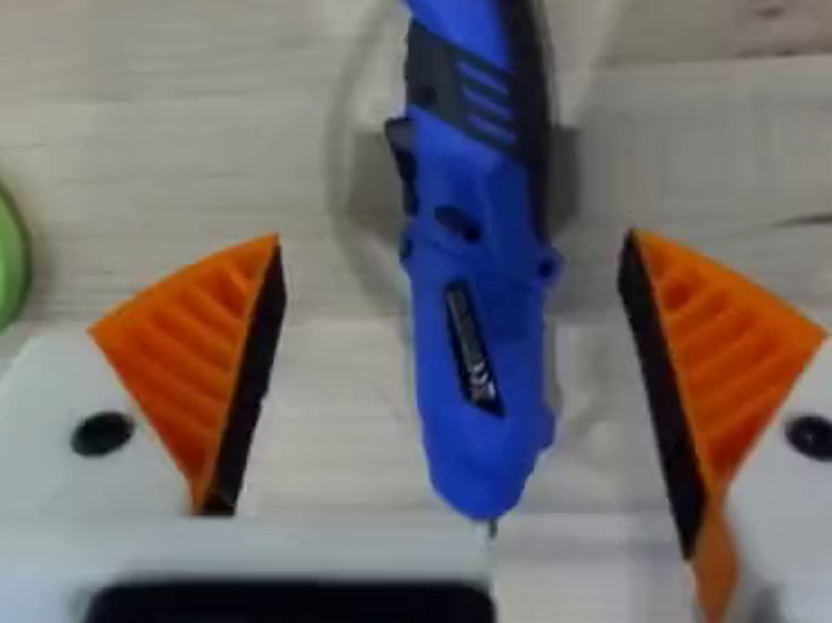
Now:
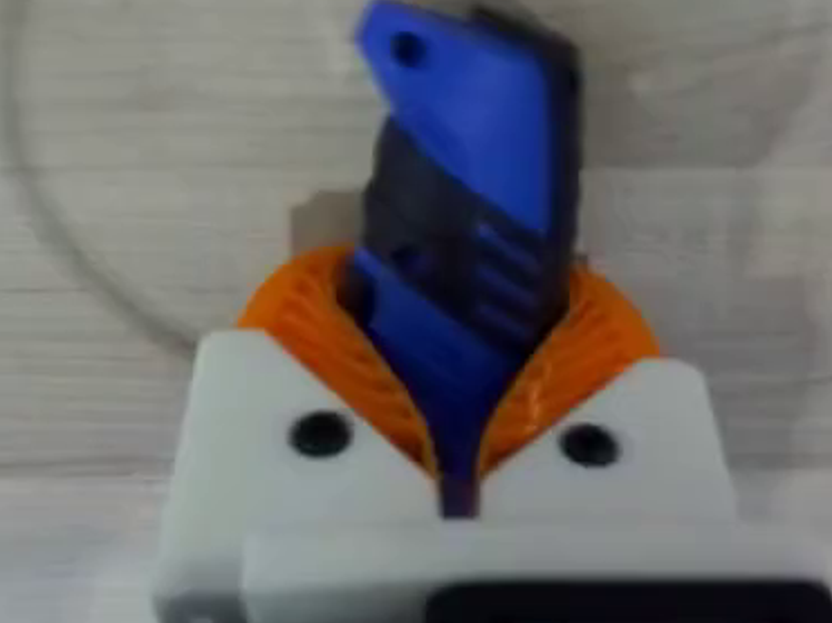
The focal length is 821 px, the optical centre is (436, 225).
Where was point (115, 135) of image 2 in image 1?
[271, 66]
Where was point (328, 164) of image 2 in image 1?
[399, 78]
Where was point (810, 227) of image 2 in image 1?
[726, 105]
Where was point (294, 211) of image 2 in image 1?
[379, 111]
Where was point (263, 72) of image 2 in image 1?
[358, 20]
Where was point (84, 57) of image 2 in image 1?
[254, 18]
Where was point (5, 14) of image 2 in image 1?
out of view
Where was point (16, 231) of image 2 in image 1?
[210, 134]
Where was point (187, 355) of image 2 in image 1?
[311, 219]
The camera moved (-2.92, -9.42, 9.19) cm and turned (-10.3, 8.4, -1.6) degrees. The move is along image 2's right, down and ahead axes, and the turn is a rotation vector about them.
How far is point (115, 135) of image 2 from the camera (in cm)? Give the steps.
Same point in image 1: (271, 66)
Lens distortion: small
With the camera's turn undone = (271, 66) rotated by (10.3, -8.4, 1.6) degrees = (135, -112)
Shift in y = -112 - 135 = -247 px
Pixels from centre = -112 - 225 = -337 px
Depth = (focal length · move down - pixels from centre · move ahead) / shift = (821 · (-9.42) - (-337) · 9.19) / (-247) = (-7733.82 - (-3097.03)) / (-247) = -4636.79 / (-247) = 18.8 cm
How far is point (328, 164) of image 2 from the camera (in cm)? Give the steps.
Same point in image 1: (399, 78)
Lens distortion: small
With the camera's turn undone = (399, 78) rotated by (10.3, -8.4, 1.6) degrees = (278, -88)
Shift in y = -88 - 164 = -252 px
Pixels from centre = -88 - 225 = -313 px
Depth = (focal length · move down - pixels from centre · move ahead) / shift = (821 · (-9.42) - (-313) · 9.19) / (-252) = (-7733.82 - (-2876.47)) / (-252) = -4857.35 / (-252) = 19.3 cm
